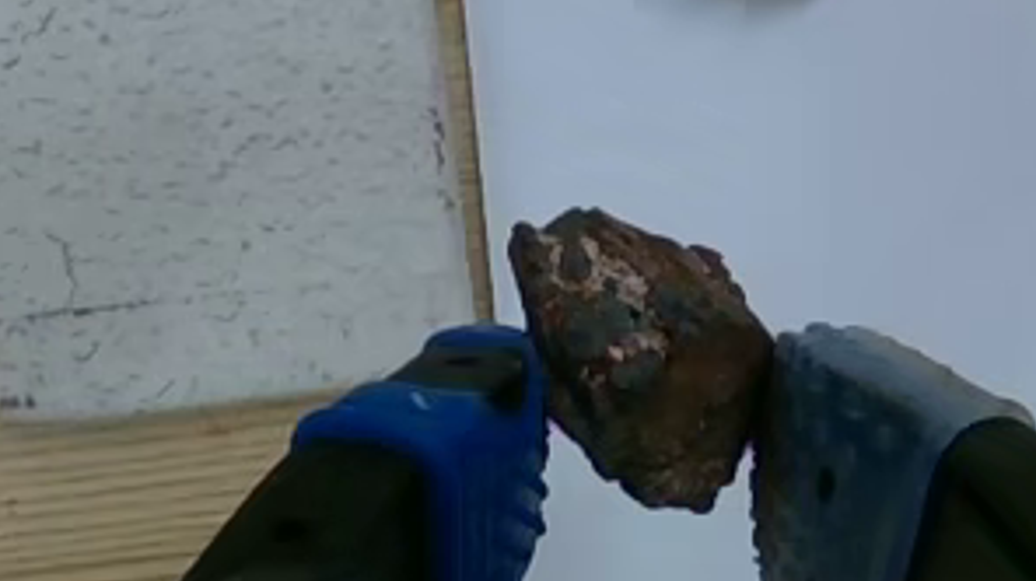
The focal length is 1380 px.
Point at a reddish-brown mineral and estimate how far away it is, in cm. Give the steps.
Pixel: (649, 337)
Edge pixels: (619, 223), (697, 510)
Apparent size = √((697 − 619)² + (510 − 223)²) = 297 px
Physical size ≈ 2.9 cm
Distance from the camera = focal length × physical size ÷ apparent size = 1380 × 2.9 ÷ 297 = 13.5 cm
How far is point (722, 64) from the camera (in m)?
0.175
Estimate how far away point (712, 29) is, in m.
0.174
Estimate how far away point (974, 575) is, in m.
0.104
